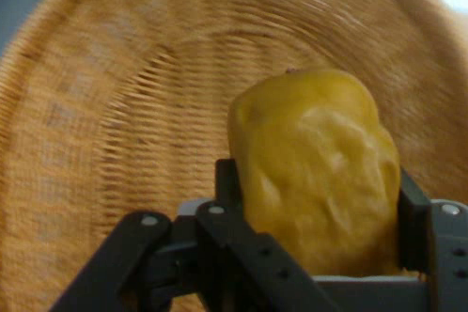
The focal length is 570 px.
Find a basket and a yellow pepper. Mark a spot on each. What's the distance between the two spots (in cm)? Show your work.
Basket: pixel (101, 144), depth ≈ 36.3 cm
Yellow pepper: pixel (316, 165), depth ≈ 15.0 cm
Difference across the image ≈ 10.0 cm
Depth difference = 36.3 − 15.0 = 21.3 cm
Straight-line distance = √(difference across the image² + depth difference²) = √(10.0² + 21.3²) = 23.5 cm
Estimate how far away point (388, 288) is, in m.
0.112
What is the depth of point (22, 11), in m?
0.613
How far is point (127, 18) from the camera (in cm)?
35.8
